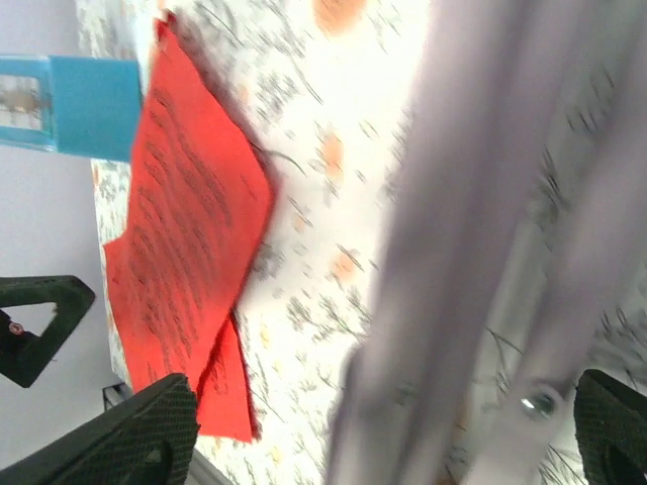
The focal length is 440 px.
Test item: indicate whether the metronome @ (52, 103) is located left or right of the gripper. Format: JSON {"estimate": "left"}
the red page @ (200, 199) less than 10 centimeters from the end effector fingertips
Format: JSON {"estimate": false}
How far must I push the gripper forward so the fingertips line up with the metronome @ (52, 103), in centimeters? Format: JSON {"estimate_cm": 29.4}
